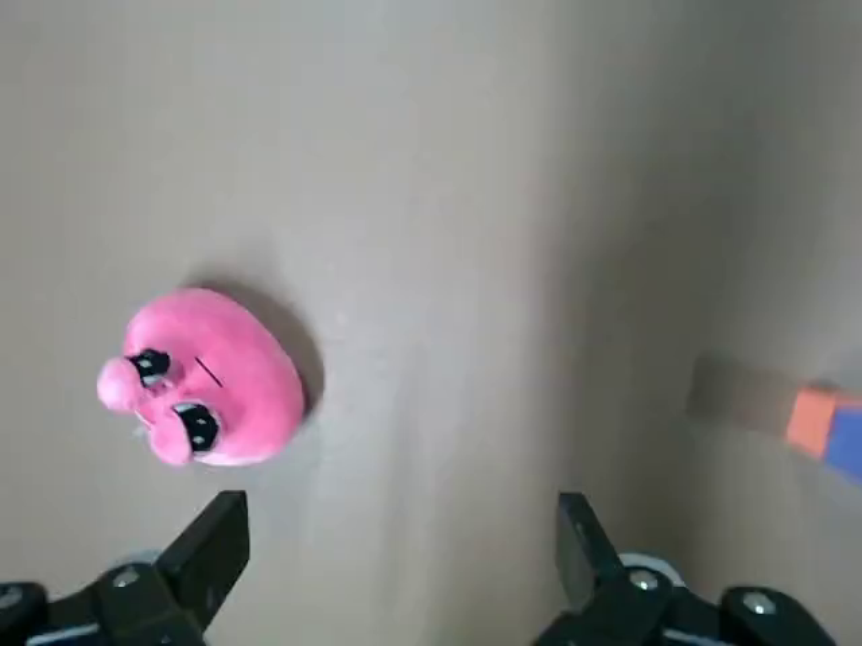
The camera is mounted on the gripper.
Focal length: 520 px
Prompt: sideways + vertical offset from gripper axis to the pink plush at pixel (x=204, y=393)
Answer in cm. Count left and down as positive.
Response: 20, 4

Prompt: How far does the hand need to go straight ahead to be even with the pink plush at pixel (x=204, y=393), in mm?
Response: 299

